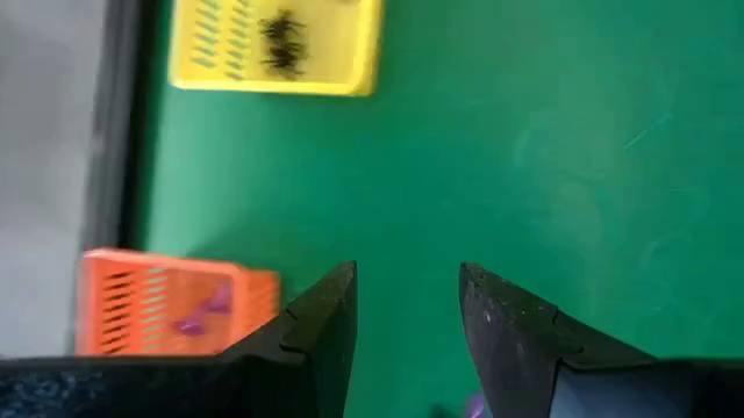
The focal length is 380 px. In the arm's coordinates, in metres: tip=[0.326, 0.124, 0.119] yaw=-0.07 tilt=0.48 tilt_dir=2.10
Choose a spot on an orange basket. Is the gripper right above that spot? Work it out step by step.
Orange basket: pixel (176, 304)
Going straight down, the gripper lands at: (450, 252)
Error right in the image ≈ -0.196 m
Error up in the image ≈ -0.041 m
Image right, in the arm's axes = (cos(yaw), sin(yaw)) = (cos(-0.07), sin(-0.07)) = (0.998, -0.070)
Image up, in the arm's axes = (-sin(yaw), cos(yaw)) = (0.070, 0.998)
Move = error right × image right + error up × image up = -0.196 × (0.998, -0.070) + (-0.041) × (0.070, 0.998) = (-0.198, -0.027) m
Goal = tip + move = (0.326, 0.124) + (-0.198, -0.027) = (0.128, 0.097) m
Length of the move = √((-0.198)² + (-0.027)²) = 0.200 m
Lined up (within 0.02 m)? 0.200 ≥ 0.02, so no
